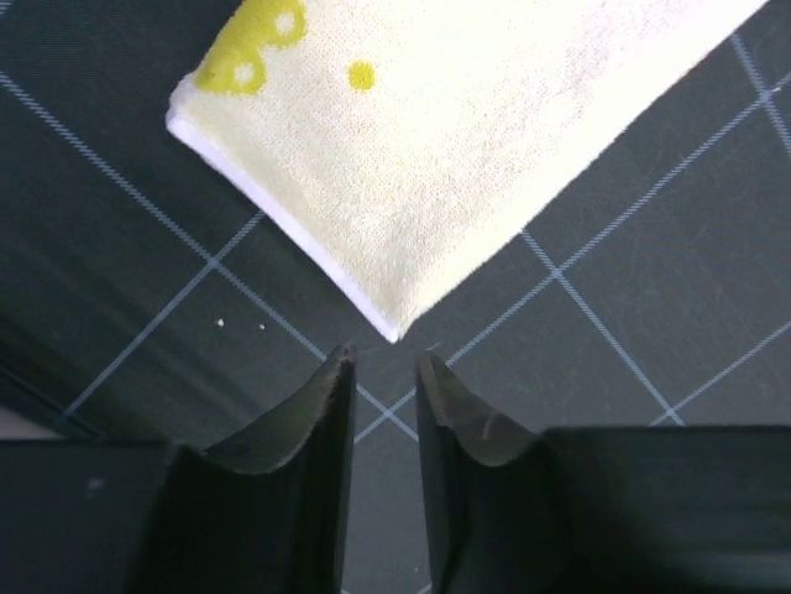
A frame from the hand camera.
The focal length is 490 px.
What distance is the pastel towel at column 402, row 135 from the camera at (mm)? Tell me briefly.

Around 172mm.

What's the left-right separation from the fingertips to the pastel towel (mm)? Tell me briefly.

Approximately 6mm right.

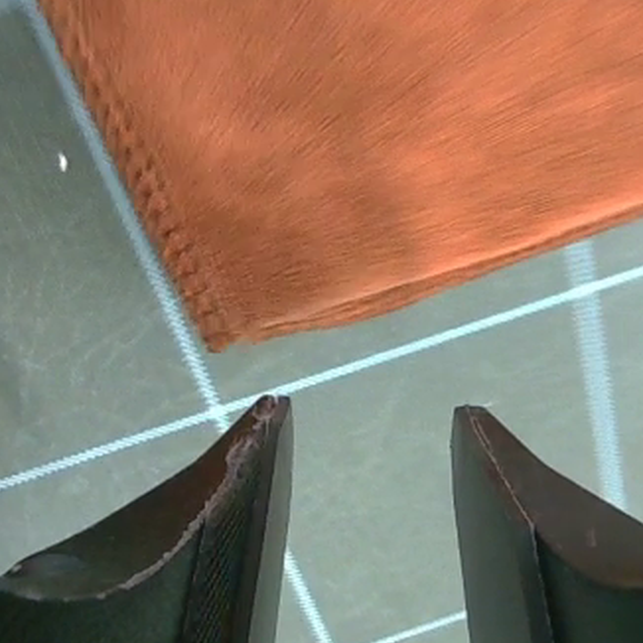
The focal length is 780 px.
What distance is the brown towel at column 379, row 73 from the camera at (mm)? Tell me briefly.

Around 158mm.

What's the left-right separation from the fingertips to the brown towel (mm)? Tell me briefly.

Approximately 2mm right.

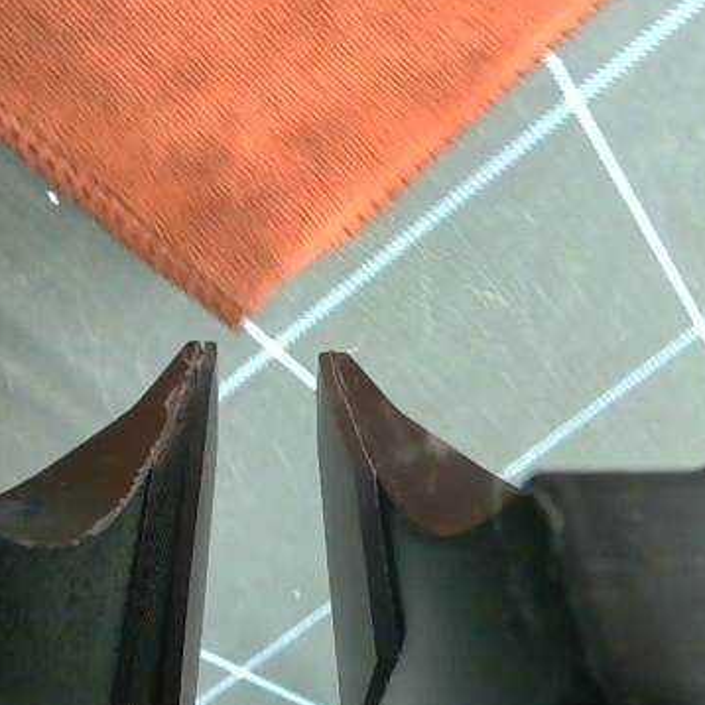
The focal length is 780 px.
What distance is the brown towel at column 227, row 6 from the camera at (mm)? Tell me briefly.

Around 150mm.

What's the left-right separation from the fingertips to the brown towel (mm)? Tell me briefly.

Approximately 7mm left.

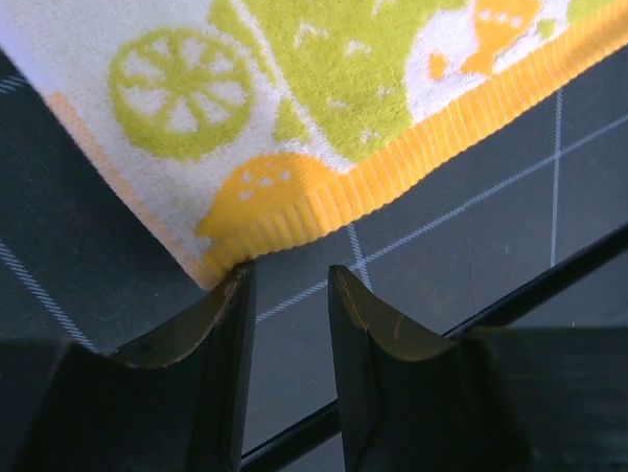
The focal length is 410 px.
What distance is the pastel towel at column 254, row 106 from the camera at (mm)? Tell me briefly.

Around 120mm.

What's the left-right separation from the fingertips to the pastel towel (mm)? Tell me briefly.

Approximately 10mm left.

